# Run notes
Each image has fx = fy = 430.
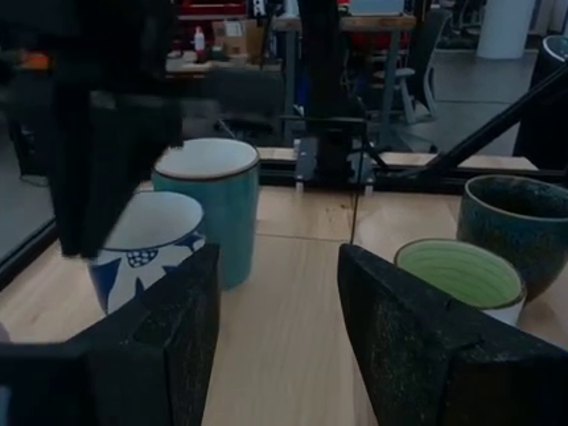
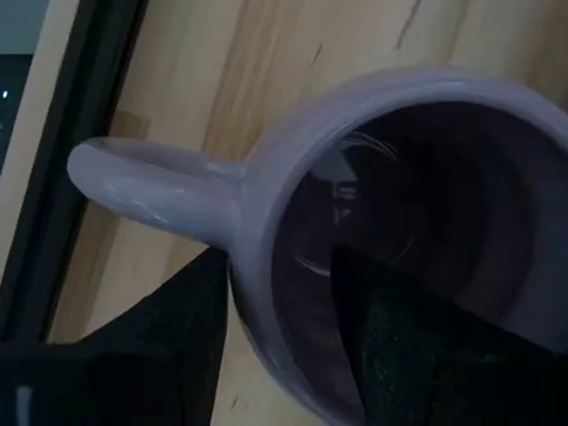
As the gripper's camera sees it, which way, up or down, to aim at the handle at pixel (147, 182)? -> Up.
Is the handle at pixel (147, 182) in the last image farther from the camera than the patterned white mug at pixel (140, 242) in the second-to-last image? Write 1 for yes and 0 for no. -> 0
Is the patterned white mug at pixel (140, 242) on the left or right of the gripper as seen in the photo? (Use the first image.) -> Left.
